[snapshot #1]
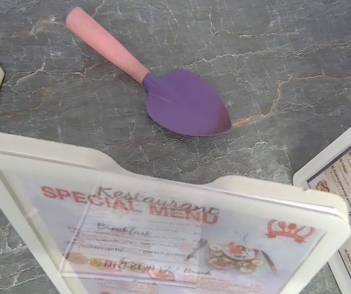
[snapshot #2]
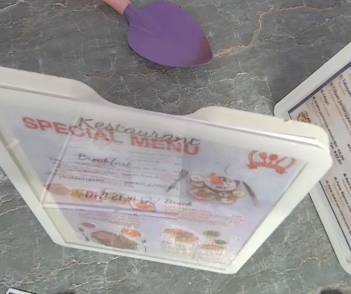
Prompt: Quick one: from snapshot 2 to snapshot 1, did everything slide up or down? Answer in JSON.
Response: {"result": "down"}

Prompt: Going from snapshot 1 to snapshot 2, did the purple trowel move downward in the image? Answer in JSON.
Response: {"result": "no"}

